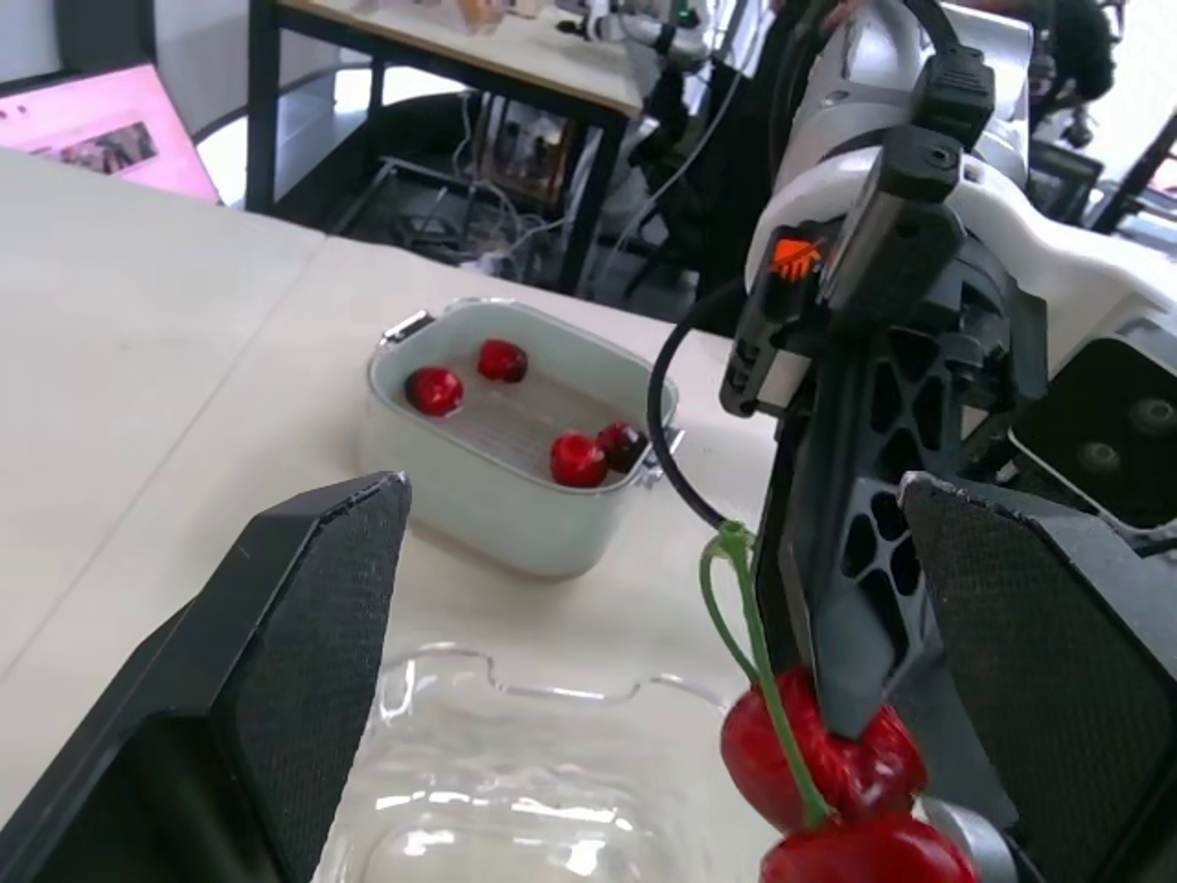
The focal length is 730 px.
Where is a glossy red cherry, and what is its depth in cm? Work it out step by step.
Position in the image: (501, 359)
Opposite edges: (479, 360), (526, 360)
Span in pixels = 526 - 479 = 47 px
Actual span: about 3.0 cm
Distance = focal length * actual span / span in pixels = 730 * 3.0 / 47 = 46.6 cm
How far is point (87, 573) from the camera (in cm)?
30.5
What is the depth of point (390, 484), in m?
0.09
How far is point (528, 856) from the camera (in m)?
0.27
